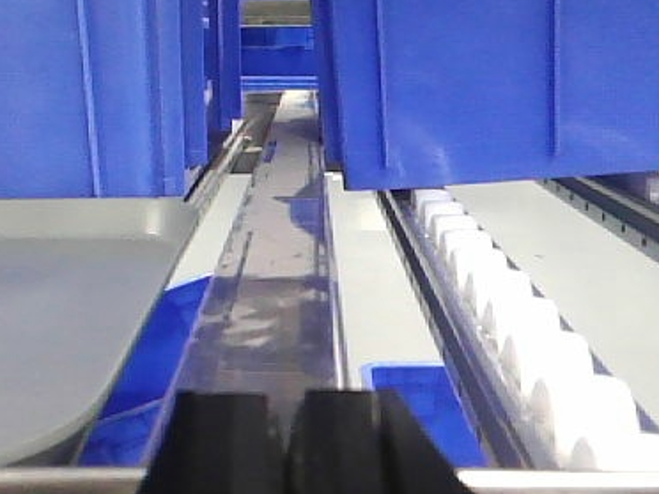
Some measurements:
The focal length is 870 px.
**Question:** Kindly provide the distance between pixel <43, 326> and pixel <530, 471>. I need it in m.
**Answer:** Close to 0.180m.

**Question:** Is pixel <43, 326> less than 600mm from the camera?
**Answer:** yes

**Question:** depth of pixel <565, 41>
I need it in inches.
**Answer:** Roughly 19.8in from the viewpoint.

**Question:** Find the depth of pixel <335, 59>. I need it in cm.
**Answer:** The depth is 51.3cm.

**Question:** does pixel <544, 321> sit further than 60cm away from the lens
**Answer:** no

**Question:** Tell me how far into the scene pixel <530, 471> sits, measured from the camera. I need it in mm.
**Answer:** 167mm, roughly.

